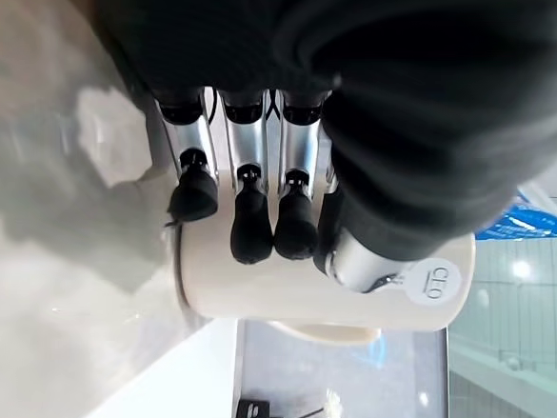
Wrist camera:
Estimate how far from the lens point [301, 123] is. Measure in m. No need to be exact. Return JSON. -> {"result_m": 0.12}
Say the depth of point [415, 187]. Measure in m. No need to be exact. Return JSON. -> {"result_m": 0.06}
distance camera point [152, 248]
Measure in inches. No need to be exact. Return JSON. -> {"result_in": 5}
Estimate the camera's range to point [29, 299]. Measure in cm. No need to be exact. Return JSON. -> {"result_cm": 6}
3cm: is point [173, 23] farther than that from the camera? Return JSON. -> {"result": true}
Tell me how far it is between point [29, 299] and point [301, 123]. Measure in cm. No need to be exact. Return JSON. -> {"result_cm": 10}
